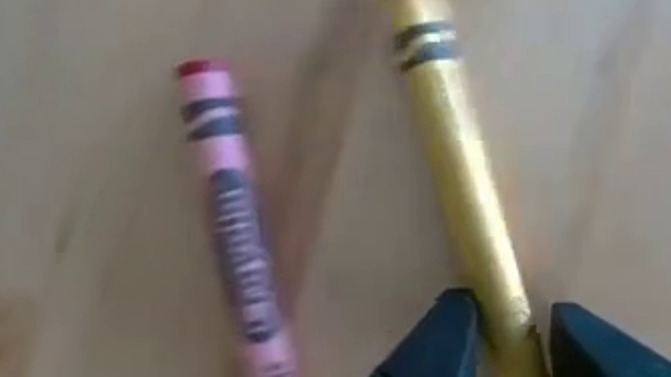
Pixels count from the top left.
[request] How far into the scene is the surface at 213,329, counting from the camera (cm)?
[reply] About 11.5 cm
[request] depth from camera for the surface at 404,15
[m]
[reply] About 0.106 m
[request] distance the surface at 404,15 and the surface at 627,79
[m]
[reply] About 0.038 m
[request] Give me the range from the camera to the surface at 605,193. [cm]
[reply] About 10.2 cm
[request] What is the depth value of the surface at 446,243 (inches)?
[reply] About 4.2 in
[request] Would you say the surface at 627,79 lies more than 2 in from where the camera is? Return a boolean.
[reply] True
